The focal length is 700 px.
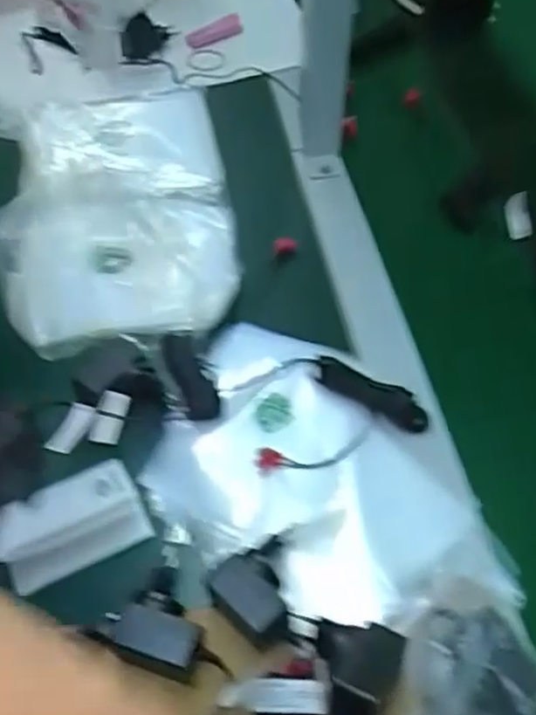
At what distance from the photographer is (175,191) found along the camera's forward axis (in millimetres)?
707

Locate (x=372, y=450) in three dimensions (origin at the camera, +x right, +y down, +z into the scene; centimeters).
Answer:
(8.2, 7.3, 55.1)

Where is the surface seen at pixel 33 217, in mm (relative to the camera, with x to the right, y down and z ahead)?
(-223, -133, 666)

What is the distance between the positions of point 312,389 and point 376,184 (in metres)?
0.28

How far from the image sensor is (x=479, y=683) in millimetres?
407

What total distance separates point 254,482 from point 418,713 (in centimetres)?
19.8

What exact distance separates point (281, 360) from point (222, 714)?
29.1 centimetres

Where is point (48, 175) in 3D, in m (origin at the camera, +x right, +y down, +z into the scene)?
(-0.221, -0.182, 0.706)

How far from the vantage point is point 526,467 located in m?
0.70

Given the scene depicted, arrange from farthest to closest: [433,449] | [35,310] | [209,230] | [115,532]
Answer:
[209,230]
[35,310]
[433,449]
[115,532]

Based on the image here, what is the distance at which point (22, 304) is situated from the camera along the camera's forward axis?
0.62 m

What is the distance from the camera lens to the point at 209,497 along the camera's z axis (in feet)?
1.76

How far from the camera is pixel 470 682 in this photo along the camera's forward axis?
40.9 cm

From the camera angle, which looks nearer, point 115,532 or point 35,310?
point 115,532

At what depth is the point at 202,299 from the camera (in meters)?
0.64

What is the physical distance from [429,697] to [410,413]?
21.7 centimetres

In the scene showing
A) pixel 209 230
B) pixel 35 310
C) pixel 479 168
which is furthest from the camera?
pixel 479 168

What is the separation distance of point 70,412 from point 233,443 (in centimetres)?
13.4

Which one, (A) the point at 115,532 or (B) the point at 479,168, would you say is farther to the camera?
(B) the point at 479,168

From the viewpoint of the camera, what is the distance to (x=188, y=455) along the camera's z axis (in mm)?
551

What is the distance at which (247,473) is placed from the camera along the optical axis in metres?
0.55

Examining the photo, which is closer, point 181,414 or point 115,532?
point 115,532

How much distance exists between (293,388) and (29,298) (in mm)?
250
